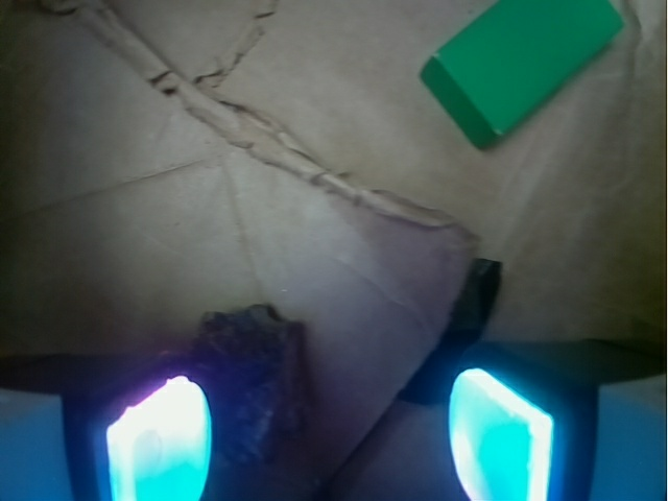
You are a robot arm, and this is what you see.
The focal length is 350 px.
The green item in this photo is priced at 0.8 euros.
Question: Pick the nearer of the flat green block @ <521, 63> and the surface at <142, 318>.
Answer: flat green block @ <521, 63>

Question: Distance of the surface at <111, 70> from the lens in mm? Digits only.
Answer: 111

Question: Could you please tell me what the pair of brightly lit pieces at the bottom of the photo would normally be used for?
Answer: Gripping and picking up objects

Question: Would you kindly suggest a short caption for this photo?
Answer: Glowing gripper near a green block

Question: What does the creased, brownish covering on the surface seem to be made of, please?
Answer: Brown paper

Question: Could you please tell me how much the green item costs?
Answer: The green item costs 0.8 euros.

